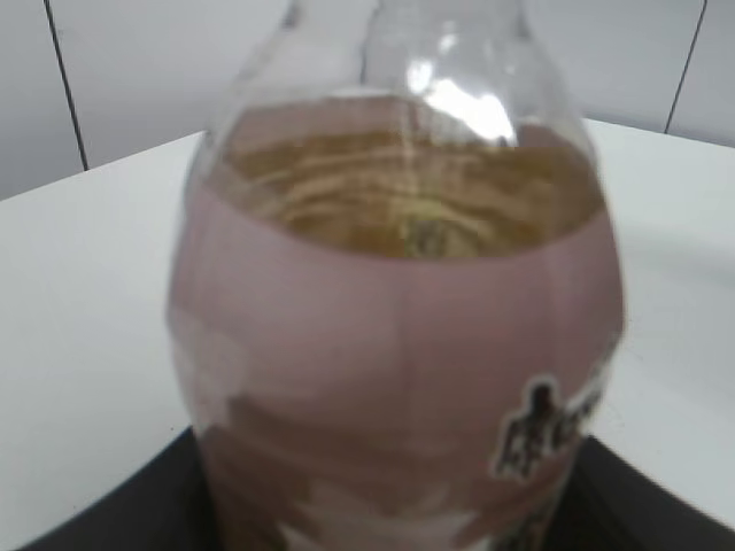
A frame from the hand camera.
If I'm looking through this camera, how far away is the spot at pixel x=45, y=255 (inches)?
13.3 in
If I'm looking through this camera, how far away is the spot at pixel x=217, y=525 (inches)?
3.5 in
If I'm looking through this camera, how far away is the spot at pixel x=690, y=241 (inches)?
14.7 in
